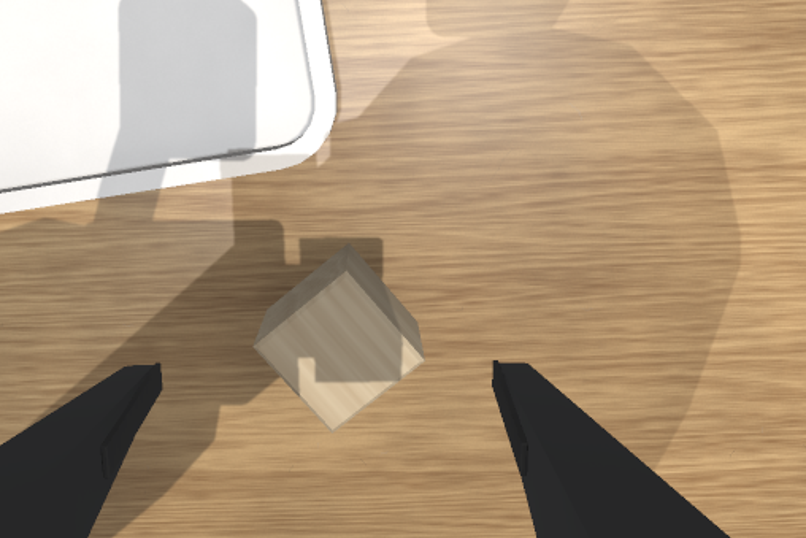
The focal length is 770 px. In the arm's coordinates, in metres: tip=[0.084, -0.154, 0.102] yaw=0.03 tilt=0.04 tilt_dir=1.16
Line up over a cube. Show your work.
Cube: at (340, 338)
Where the gripper would land: (346, 212)
Gap right in the picture: about -0.002 m
Gap up in the picture: about -0.034 m
Picture right, in the arm's axes = (cos(yaw), sin(yaw)) = (cos(0.03), sin(0.03)) = (1.000, 0.030)
Picture up, in the arm's axes = (-sin(yaw), cos(yaw)) = (-0.030, 1.000)
Move = gap right * picture right + gap up * picture up = -0.002 * (1.000, 0.030) + (-0.034) * (-0.030, 1.000) = (-0.001, -0.034) m
Target = tip + move = (0.084, -0.154) + (-0.001, -0.034) = (0.083, -0.188) m
Distance to move = sqrt((-0.001)^2 + (-0.034)^2) = 0.034 m
Lined up before moving (within 0.02 m)? 0.034 >= 0.02, so no
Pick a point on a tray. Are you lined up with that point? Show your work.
Tray: at (83, 13)
Where the gripper would land: (346, 212)
Gap right in the picture: about -0.090 m
Gap up in the picture: about 0.072 m
Picture right, in the arm's axes = (cos(yaw), sin(yaw)) = (cos(0.03), sin(0.03)) = (1.000, 0.030)
Picture up, in the arm's axes = (-sin(yaw), cos(yaw)) = (-0.030, 1.000)
Move = gap right * picture right + gap up * picture up = -0.090 * (1.000, 0.030) + 0.072 * (-0.030, 1.000) = (-0.092, 0.069) m
Target = tip + move = (0.084, -0.154) + (-0.092, 0.069) = (-0.008, -0.085) m
Distance to move = sqrt((-0.092)^2 + 0.069^2) = 0.115 m
Lined up (within 0.02 m)? 0.115 >= 0.02, so no
